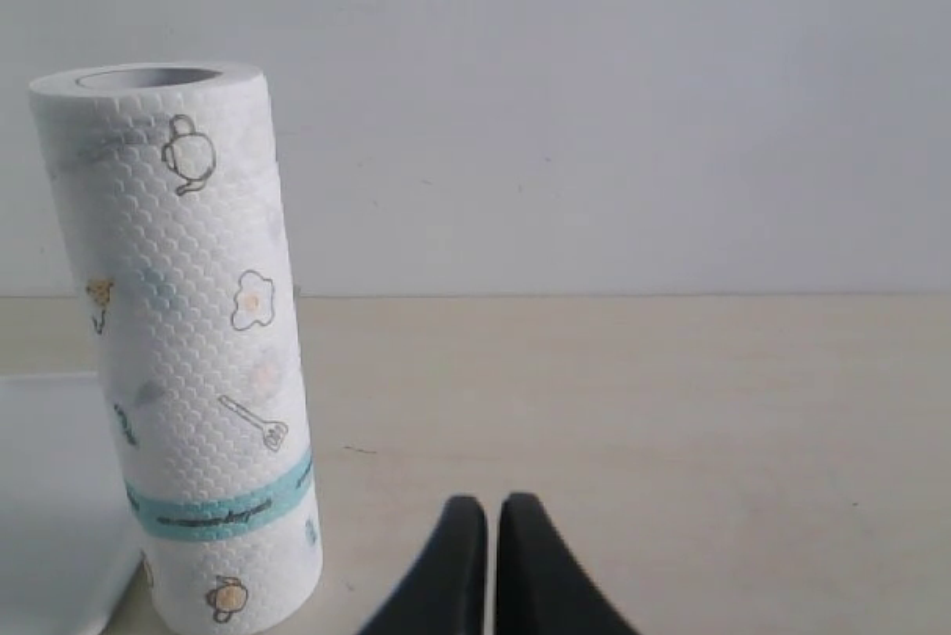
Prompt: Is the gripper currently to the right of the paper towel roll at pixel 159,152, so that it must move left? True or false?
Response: True

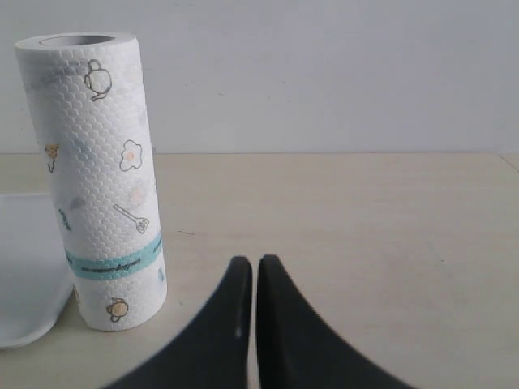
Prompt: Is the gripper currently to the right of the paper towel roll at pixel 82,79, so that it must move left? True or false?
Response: True

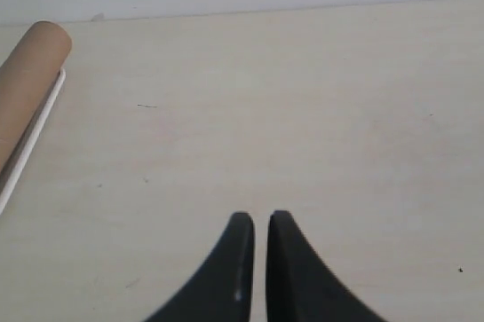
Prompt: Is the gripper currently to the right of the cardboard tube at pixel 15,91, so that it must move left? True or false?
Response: True

